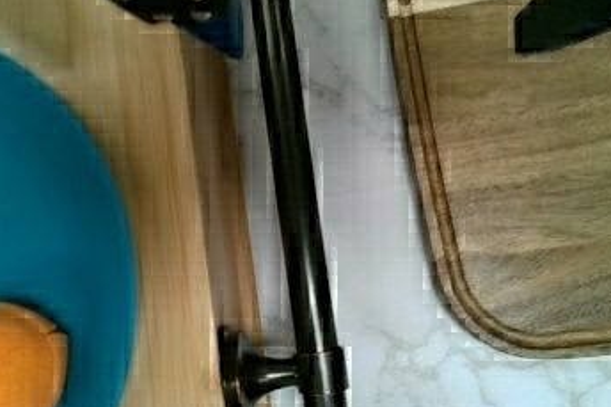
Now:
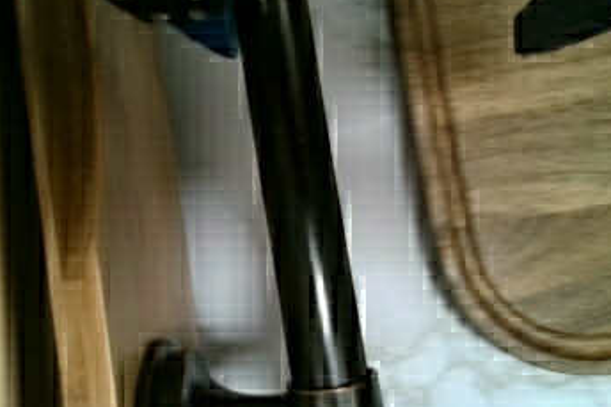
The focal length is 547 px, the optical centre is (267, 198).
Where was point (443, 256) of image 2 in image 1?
[441, 279]
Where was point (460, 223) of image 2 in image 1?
[452, 257]
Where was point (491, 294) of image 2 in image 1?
[473, 304]
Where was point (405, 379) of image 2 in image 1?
[419, 360]
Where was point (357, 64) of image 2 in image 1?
[386, 153]
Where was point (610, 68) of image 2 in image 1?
[551, 158]
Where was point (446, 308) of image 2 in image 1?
[445, 313]
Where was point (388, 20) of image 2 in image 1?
[405, 125]
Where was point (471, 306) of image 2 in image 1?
[460, 312]
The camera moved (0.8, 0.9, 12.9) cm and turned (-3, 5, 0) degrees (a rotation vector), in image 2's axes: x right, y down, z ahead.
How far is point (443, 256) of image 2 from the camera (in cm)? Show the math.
Match in image 1: (441, 279)
Lens distortion: small
Without the rotation = (441, 279) rotated by (3, -5, 0) degrees = (389, 248)
Disparity in x = 389 - 443 = -54 px
Pixels from centre = 389 - 267 = 122 px
Depth = (focal length * move right - pixels from centre * move ahead) / disparity = (547 * 0.8 - 122 * 12.9) / (-54) = (437.6 - 1573.8) / (-54) = -1136.2 / (-54) = 21.0 cm
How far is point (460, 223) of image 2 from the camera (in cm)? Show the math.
Match in image 1: (452, 257)
Lens distortion: small
Without the rotation = (452, 257) rotated by (3, -5, 0) degrees = (400, 227)
Disparity in x = 400 - 460 = -60 px
Pixels from centre = 400 - 267 = 133 px
Depth = (focal length * move right - pixels from centre * move ahead) / disparity = (547 * 0.8 - 133 * 12.9) / (-60) = (437.6 - 1715.7) / (-60) = -1278.1 / (-60) = 21.3 cm
